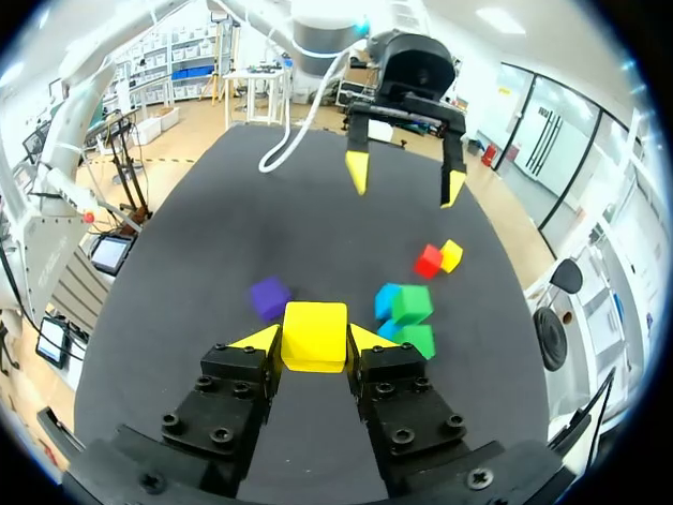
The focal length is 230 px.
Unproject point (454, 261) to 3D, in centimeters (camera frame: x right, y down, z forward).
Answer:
(17.8, 1.4, 30.7)

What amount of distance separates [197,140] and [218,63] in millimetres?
2158

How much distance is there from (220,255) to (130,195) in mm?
1487

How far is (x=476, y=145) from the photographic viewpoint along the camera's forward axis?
352.2 centimetres

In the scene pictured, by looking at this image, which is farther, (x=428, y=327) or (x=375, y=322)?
(x=375, y=322)

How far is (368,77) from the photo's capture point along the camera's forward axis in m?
2.680

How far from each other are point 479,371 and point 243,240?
358 mm

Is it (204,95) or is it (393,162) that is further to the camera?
(204,95)

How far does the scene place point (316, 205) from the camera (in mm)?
352

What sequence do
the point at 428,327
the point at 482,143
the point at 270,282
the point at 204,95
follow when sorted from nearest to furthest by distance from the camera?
1. the point at 428,327
2. the point at 270,282
3. the point at 204,95
4. the point at 482,143

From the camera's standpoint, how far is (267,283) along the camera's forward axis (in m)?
0.215

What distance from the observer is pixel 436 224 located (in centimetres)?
39.2

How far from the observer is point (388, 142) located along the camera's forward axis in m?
1.988

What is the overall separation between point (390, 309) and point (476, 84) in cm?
503.9

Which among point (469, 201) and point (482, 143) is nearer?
point (469, 201)

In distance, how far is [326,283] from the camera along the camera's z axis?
0.873 ft

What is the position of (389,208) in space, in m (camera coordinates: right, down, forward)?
(0.095, -0.077, 0.390)

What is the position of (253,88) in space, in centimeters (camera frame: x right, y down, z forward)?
(-93.8, -191.7, 200.3)

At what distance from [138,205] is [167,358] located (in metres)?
1.639

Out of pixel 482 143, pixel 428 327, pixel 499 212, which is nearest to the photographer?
pixel 428 327

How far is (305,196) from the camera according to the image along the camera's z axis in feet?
1.182

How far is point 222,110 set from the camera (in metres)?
2.537

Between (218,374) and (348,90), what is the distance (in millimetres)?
3854
